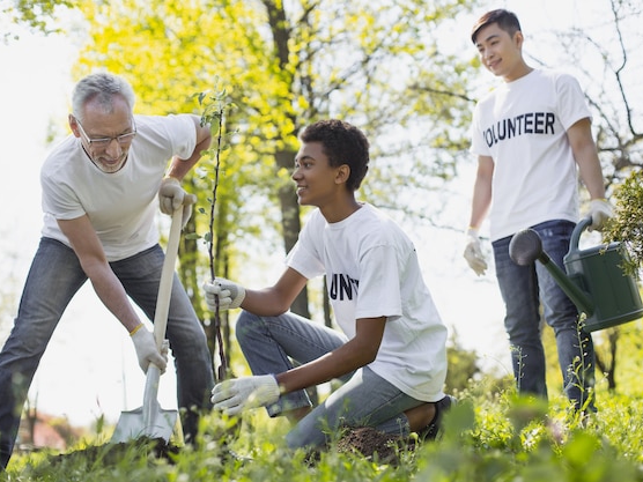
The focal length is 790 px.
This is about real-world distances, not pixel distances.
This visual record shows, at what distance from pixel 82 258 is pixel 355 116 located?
7068 mm

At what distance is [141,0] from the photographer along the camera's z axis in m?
10.1

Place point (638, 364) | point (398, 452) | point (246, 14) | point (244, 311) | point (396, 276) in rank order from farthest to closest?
1. point (638, 364)
2. point (246, 14)
3. point (244, 311)
4. point (396, 276)
5. point (398, 452)

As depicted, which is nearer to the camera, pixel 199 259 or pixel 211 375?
pixel 211 375

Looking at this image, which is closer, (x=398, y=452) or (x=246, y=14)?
(x=398, y=452)

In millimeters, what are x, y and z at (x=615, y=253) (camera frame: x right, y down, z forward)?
(1245, 54, 3330)

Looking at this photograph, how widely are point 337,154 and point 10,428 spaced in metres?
1.72

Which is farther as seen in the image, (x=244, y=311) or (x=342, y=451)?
(x=244, y=311)

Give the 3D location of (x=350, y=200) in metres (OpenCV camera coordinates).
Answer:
(0.12, -0.17, 3.26)

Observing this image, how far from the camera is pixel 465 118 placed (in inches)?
392

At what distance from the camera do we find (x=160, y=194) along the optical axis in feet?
11.6

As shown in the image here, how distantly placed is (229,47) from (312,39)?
106cm

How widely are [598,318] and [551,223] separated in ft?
1.53

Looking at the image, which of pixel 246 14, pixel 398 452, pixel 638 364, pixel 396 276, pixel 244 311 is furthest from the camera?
pixel 638 364

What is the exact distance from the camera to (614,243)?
3.19m

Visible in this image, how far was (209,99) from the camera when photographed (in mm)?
3257

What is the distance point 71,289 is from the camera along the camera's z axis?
11.1ft

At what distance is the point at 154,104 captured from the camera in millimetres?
9824

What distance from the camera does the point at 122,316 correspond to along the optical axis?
3.12m

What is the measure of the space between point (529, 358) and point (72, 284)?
2.05m

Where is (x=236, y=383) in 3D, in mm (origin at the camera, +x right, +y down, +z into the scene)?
(-306, 512, 2822)

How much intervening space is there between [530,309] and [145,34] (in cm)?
740

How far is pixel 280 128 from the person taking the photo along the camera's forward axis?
30.2ft
